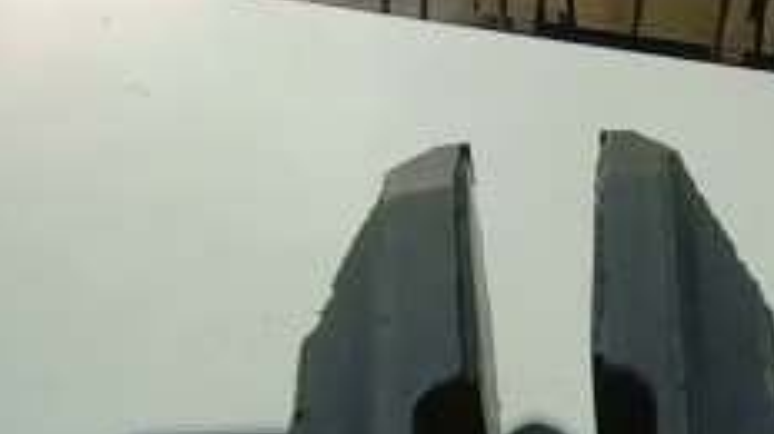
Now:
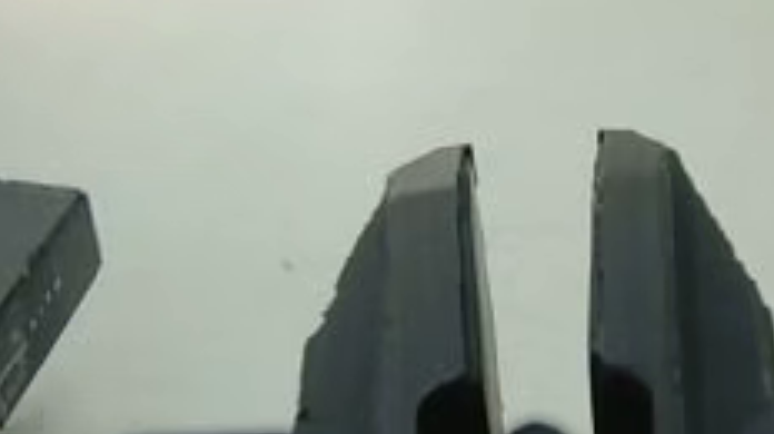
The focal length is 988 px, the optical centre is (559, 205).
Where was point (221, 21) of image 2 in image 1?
[213, 172]
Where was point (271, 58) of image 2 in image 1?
[263, 212]
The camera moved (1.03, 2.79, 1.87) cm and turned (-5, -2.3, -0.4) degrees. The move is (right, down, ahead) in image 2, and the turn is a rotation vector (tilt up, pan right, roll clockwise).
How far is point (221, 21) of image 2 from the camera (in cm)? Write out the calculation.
Match in image 1: (213, 172)
Lens distortion: small
Corrected for the turn = (213, 172) rotated by (5, 2.3, 0.4) degrees = (255, 84)
Shift in y = 84 - 21 = 63 px
Pixels from centre = 84 - 205 = -121 px
Depth = (focal length * move down - pixels from centre * move ahead) / shift = (988 * 2.79 - (-121) * 1.87) / 63 = (2756.52 - (-226.27)) / 63 = 2982.79 / 63 = 47.3 cm
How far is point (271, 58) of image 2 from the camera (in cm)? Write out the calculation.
Match in image 1: (263, 212)
Lens distortion: small
Corrected for the turn = (263, 212) rotated by (5, 2.3, 0.4) degrees = (305, 124)
Shift in y = 124 - 58 = 66 px
Pixels from centre = 124 - 205 = -81 px
Depth = (focal length * move down - pixels from centre * move ahead) / shift = (988 * 2.79 - (-81) * 1.87) / 66 = (2756.52 - (-151.47)) / 66 = 2907.99 / 66 = 44.1 cm
